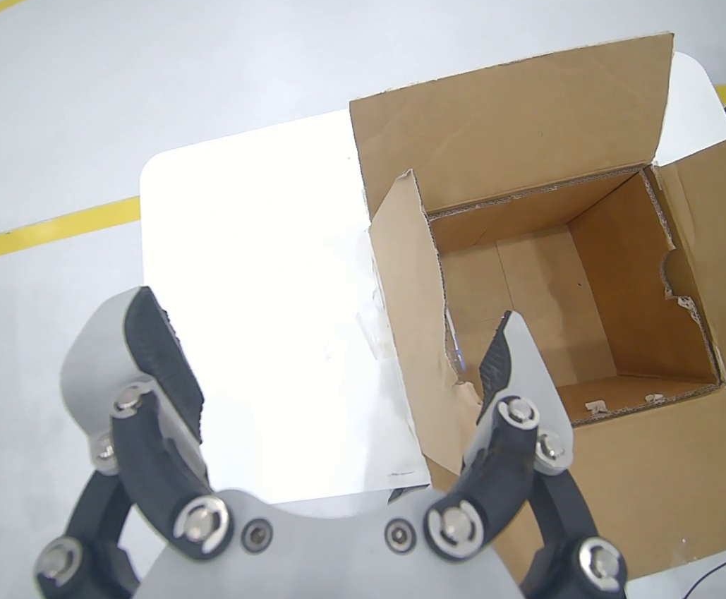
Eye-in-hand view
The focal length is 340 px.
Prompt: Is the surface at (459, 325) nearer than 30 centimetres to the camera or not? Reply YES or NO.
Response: NO

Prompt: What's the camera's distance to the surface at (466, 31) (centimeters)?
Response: I'd estimate 127.1 centimetres.

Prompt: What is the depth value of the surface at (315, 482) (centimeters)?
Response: I'd estimate 46.9 centimetres.

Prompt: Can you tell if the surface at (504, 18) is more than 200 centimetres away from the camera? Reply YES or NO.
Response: NO

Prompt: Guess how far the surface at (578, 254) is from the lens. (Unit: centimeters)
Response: About 50.3 centimetres.

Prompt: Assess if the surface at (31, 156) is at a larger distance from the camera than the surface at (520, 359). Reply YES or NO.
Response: YES

